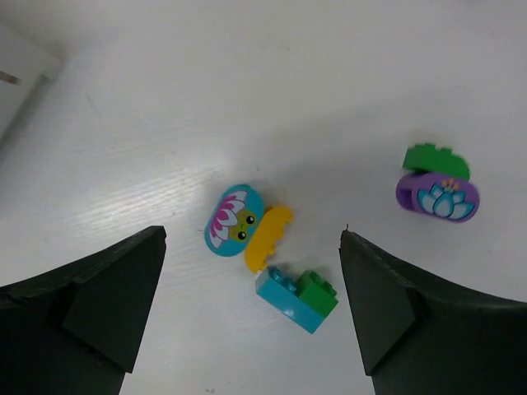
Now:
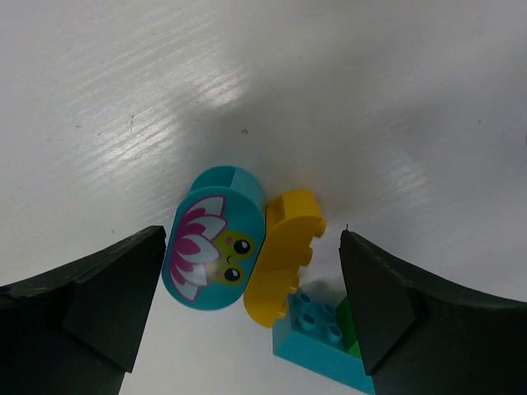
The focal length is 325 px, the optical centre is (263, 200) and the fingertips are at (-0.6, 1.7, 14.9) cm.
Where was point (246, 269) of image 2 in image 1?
[250, 233]
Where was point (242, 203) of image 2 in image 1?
[255, 196]
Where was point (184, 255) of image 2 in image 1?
[219, 220]
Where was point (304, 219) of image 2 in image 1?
[283, 210]
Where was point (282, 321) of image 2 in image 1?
[262, 271]
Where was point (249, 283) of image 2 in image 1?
[249, 243]
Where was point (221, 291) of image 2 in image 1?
[233, 244]
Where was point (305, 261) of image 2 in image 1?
[279, 236]
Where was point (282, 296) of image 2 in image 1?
[264, 254]
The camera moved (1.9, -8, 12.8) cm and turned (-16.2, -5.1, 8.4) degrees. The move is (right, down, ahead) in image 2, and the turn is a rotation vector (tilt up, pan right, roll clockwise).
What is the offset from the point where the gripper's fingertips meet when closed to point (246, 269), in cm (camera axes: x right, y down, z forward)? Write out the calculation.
Match in image 1: (250, 233)
Lens distortion: small
Corrected for the turn = (250, 233) rotated by (16.2, 5.1, -8.4) degrees = (277, 140)
Parallax in y = 140 - 269 = -129 px
Pixels from centre = 140 - 200 = -60 px
Depth = (focal length · move down - pixels from centre · move ahead) / parallax = (325 · (-8) - (-60) · 12.8) / (-129) = (-2600 - (-768)) / (-129) = -1832 / (-129) = 14.2 cm
Right of the camera = (x - centre x) · depth / focal length = (246 - 263) · 14.2 / 325 = -0.7 cm
Down from the camera = (y - centre y) · depth / focal length = (269 - 200) · 14.2 / 325 = 3.0 cm
Offset = (right, down, depth) - fingertips = (-0.7, 3.0, 14.2) - (-0.6, 1.7, 14.9) = (-0.1, 1.3, -0.7) cm
Would closing now pinch that exact spot? yes
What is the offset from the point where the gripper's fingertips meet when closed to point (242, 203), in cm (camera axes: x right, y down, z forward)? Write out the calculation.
Match in image 1: (255, 196)
Lens distortion: small
Corrected for the turn = (255, 196) rotated by (16.2, 5.1, -8.4) degrees = (277, 101)
Parallax in y = 101 - 203 = -102 px
Pixels from centre = 101 - 200 = -99 px
Depth = (focal length · move down - pixels from centre · move ahead) / parallax = (325 · (-8) - (-99) · 12.8) / (-102) = (-2600 - (-1267.2)) / (-102) = -1332.8 / (-102) = 13.1 cm
Right of the camera = (x - centre x) · depth / focal length = (242 - 263) · 13.1 / 325 = -0.8 cm
Down from the camera = (y - centre y) · depth / focal length = (203 - 200) · 13.1 / 325 = 0.1 cm
Offset = (right, down, depth) - fingertips = (-0.8, 0.1, 13.1) - (-0.6, 1.7, 14.9) = (-0.2, -1.6, -1.8) cm
Would closing now pinch that exact spot? no
